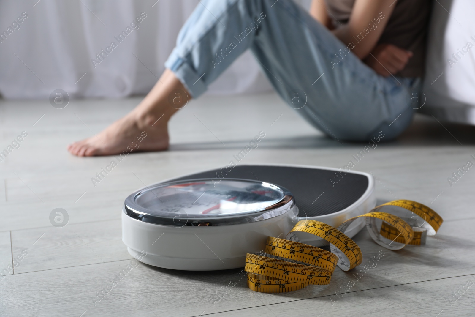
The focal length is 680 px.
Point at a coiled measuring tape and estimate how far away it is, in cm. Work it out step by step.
Location: (344, 249)
Opposite edges: (248, 276), (436, 214)
Size in pixels = sqrt((436 - 248)^2 + (276 - 214)^2) = 198 px
Actual size: about 26.9 cm
Depth = focal length * actual size / size in pixels = 680 * 26.9 / 198 = 92.4 cm
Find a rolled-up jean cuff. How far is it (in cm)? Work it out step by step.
Location: (186, 74)
Opposite edges: (169, 55), (202, 93)
Size in pixels = sqrt((202 - 169)^2 + (93 - 55)^2) = 50 px
Actual size: about 11.6 cm
Depth = focal length * actual size / size in pixels = 680 * 11.6 / 50 = 157.8 cm
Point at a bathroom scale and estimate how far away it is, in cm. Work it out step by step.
Location: (237, 212)
Opposite edges: (123, 233), (372, 187)
Size in pixels = sqrt((372 - 123)^2 + (233 - 187)^2) = 253 px
Actual size: about 35.8 cm
Depth = focal length * actual size / size in pixels = 680 * 35.8 / 253 = 96.2 cm
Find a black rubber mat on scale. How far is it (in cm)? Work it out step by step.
Location: (302, 185)
Opposite edges: (170, 179), (362, 194)
Size in pixels = sqrt((362 - 170)^2 + (194 - 179)^2) = 193 px
Actual size: about 32.9 cm
Depth = focal length * actual size / size in pixels = 680 * 32.9 / 193 = 115.9 cm
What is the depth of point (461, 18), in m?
1.70
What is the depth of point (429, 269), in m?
0.93
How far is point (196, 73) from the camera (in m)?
1.58
